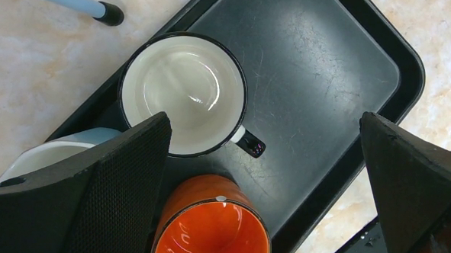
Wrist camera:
Measured side to side, is the dark-rimmed white mug larger than 56 mm? Answer: Yes.
